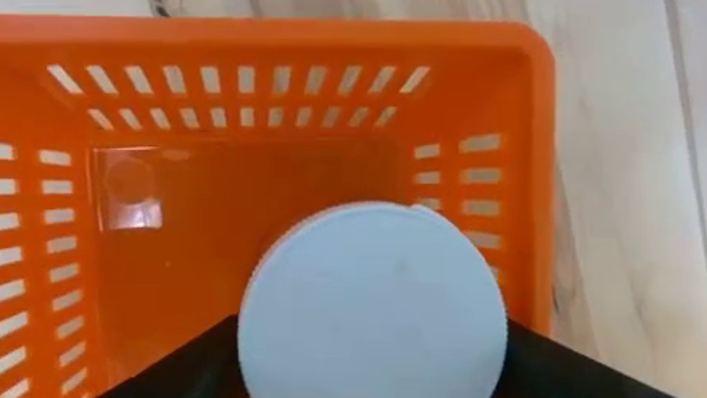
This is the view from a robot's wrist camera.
If you stood behind the camera looking the way it points, which hand would be on the side of the orange basket at pixel <121, 145>: left or right? -> left
Drag the orange basket at pixel <121, 145> horizontally toward the nearest side edge of the frame. Which of its sides is at the back, right or left? -> right
